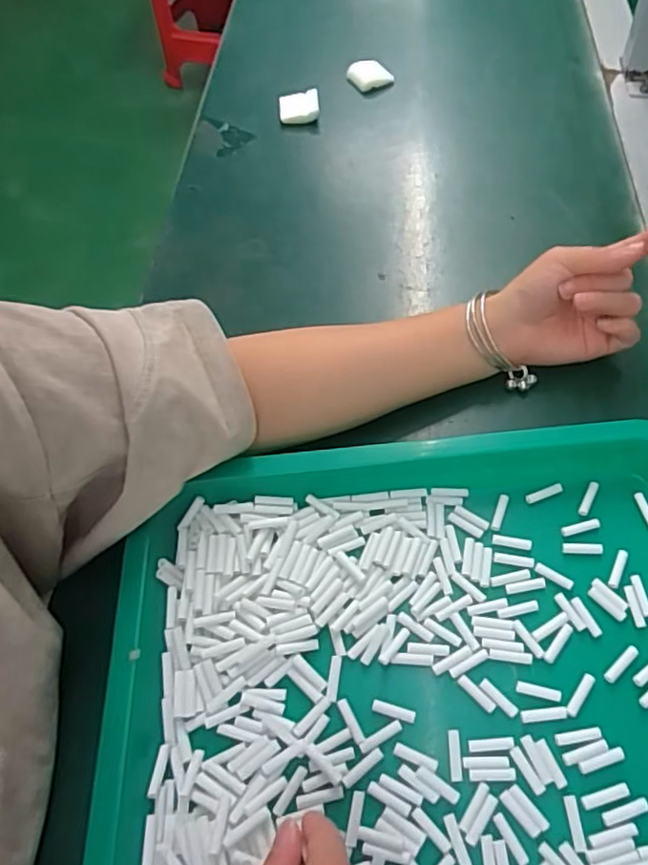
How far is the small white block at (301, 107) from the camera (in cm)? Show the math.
Opposite edges: (278, 106), (319, 106)
Real size ~ 3.8 cm
Apparent size = 319 - 278 = 41 px
Focal length ~ 620 px
Distance from the camera = focal length * real size / apparent size = 620 * 3.8 / 41 = 57.5 cm
